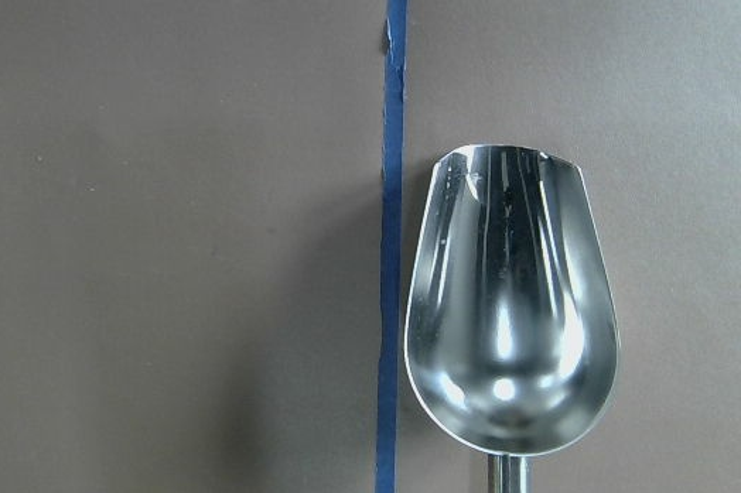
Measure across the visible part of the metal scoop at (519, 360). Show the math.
Real size ~ 9.7 cm
Endpoints: (406, 360), (615, 360)
Size in the image = 615 - 406 = 209 px
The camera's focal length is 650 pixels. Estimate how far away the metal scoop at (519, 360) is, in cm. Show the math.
Depth = focal length * real size / size in the image = 650 * 9.7 / 209 = 30.2 cm
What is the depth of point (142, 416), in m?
0.354
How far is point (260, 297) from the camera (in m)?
0.347
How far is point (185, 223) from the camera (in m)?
0.346
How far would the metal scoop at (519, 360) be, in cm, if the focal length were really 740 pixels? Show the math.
Depth = focal length * real size / size in the image = 740 * 9.7 / 209 = 34.3 cm
